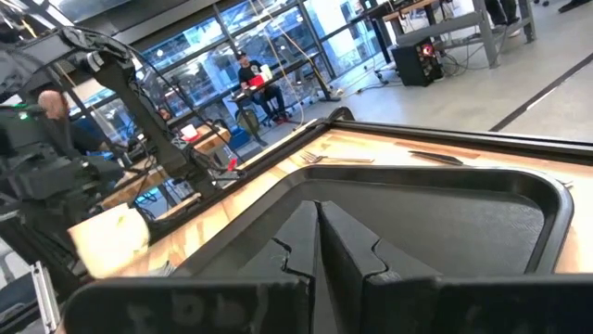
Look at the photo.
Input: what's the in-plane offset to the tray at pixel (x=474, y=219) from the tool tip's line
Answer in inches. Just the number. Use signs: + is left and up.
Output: [-7.0, -4.3]
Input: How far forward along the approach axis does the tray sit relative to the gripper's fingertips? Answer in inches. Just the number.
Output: 7.0
